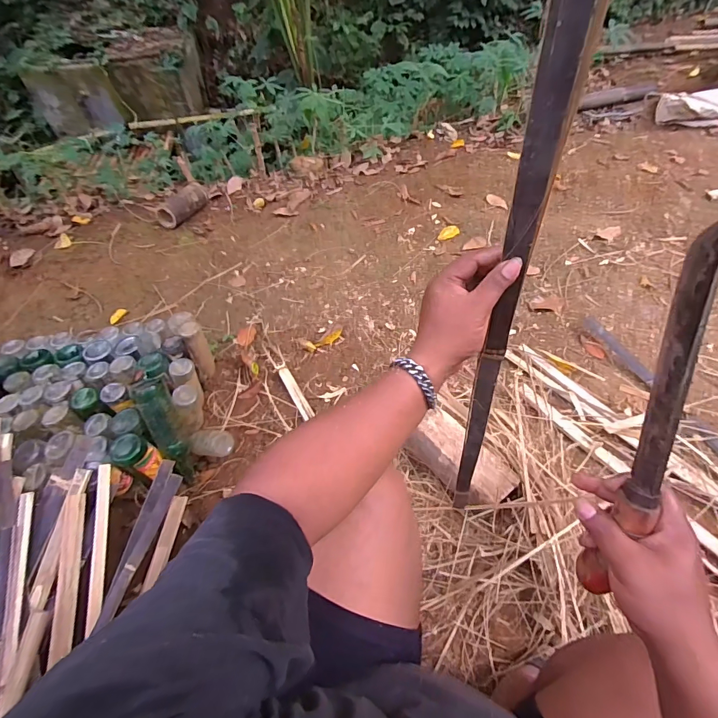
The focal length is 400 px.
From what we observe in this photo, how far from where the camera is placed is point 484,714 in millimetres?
323

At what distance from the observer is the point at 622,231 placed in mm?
1585

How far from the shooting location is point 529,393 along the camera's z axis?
1088mm

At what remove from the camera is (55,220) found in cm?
181.0

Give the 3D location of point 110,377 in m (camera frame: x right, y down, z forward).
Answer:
(-0.639, 0.049, 1.024)

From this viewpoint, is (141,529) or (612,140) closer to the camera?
(141,529)

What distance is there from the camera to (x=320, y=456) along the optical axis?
0.36 metres

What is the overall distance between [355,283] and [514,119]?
1.59 m

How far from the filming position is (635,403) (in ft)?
3.57

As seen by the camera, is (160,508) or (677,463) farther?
(677,463)

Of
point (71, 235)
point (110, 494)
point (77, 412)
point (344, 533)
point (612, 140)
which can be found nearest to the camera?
point (344, 533)

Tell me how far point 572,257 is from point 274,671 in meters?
1.62

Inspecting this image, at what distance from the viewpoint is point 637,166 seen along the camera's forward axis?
6.107ft

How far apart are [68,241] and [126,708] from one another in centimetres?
207.2

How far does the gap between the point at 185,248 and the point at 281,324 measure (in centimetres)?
64.8

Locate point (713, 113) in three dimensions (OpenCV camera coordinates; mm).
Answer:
(1775, -1232, 2001)

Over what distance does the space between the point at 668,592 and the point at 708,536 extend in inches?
33.36

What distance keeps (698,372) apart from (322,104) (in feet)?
6.42

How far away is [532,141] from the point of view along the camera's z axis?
29.6 centimetres

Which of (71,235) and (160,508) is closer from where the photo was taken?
(160,508)

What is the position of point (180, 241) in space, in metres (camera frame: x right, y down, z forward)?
(-0.765, -0.504, 1.705)

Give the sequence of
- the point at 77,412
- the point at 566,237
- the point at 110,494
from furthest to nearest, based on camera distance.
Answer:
the point at 566,237 > the point at 77,412 > the point at 110,494

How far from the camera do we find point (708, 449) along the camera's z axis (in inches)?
40.29
